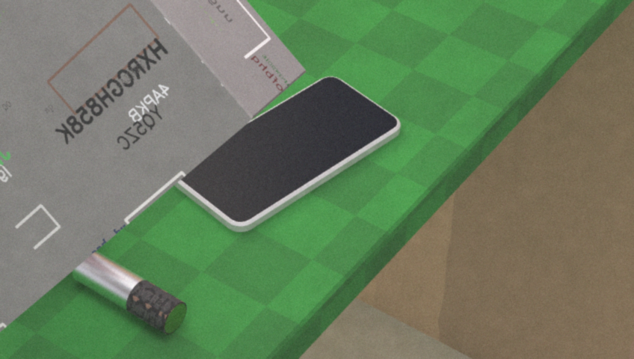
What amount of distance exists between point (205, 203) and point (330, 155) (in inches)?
3.50

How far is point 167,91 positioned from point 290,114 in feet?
1.445

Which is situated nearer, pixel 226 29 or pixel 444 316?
pixel 226 29

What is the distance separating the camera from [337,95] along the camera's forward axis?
112.4 centimetres

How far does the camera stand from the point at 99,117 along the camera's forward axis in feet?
2.249

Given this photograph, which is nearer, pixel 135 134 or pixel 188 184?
pixel 135 134

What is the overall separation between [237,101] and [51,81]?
0.082 meters

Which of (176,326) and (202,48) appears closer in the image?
(202,48)

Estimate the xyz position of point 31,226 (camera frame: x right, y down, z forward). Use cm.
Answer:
(-12.0, 2.0, 71.8)

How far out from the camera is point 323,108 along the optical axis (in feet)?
3.653

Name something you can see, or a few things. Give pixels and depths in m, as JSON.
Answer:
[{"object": "battery", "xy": [131, 292], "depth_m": 0.974}]

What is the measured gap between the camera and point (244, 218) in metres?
1.036

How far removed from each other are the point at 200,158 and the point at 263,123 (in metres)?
0.427

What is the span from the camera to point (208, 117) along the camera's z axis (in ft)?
2.190

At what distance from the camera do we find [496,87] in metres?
1.147

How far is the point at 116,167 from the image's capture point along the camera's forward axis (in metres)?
0.691

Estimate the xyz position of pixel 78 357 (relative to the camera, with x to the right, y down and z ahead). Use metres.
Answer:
(-0.135, 0.101, 0.963)

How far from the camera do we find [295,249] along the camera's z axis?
103.0cm
